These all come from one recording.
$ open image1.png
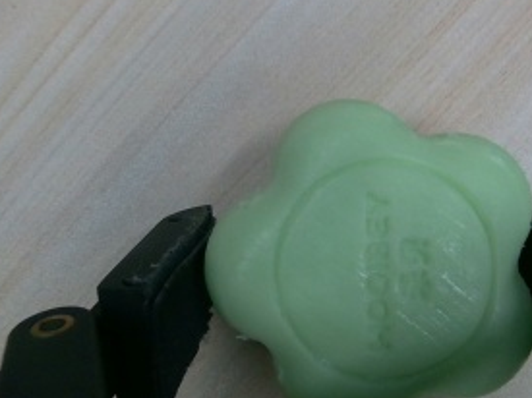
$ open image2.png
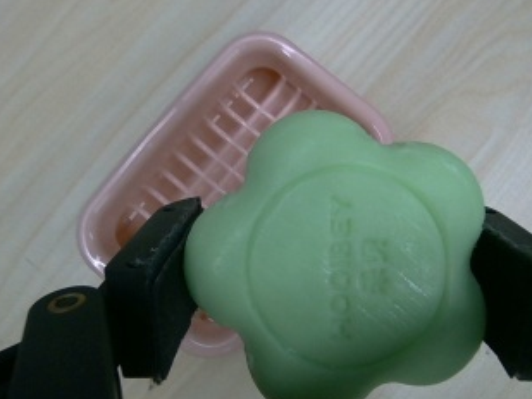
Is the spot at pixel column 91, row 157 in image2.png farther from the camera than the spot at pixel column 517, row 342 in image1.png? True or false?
true
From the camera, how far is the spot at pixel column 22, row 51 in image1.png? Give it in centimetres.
roughly 12.0 cm
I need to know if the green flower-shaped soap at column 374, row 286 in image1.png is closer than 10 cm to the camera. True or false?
true
